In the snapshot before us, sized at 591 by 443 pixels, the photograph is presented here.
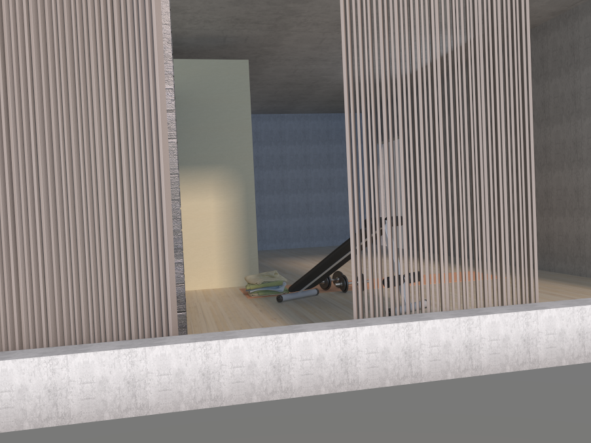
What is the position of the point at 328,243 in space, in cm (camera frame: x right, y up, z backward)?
(68, -47, -1214)

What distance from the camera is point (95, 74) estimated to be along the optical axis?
277cm

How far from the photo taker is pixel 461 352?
2957 mm

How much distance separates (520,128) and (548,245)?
3.73 meters

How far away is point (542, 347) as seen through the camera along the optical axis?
3.06 metres

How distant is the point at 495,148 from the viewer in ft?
10.7

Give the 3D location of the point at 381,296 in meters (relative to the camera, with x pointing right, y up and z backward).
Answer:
(0.46, -0.40, -3.09)

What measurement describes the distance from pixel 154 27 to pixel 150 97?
33cm

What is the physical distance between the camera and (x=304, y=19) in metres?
5.93

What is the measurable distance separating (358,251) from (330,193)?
9127 millimetres

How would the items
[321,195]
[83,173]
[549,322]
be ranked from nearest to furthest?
1. [83,173]
2. [549,322]
3. [321,195]

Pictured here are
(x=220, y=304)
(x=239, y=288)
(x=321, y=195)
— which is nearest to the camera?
(x=220, y=304)

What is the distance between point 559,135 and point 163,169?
16.2ft

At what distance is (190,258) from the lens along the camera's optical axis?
20.8 feet

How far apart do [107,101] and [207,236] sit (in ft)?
12.1

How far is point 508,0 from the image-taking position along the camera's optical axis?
3.21 metres

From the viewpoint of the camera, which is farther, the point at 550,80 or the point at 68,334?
the point at 550,80

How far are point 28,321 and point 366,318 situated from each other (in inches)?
64.9

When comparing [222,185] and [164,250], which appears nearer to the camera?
[164,250]

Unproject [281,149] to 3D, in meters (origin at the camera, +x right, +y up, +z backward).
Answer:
(-0.29, 1.47, -11.89)

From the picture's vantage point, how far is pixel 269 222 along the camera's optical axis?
38.9 feet

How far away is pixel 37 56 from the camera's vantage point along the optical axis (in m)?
2.71

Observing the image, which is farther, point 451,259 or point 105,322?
point 451,259
